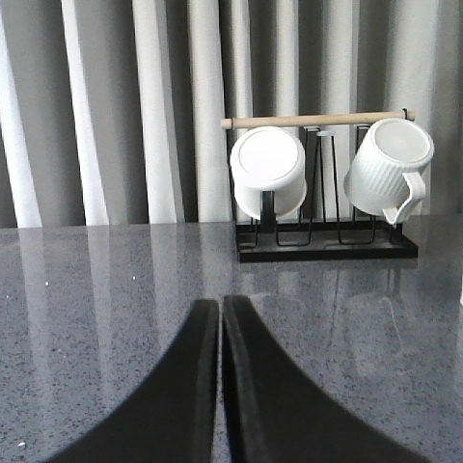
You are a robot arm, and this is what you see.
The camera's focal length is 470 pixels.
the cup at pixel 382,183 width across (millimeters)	86
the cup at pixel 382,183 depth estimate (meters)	0.54
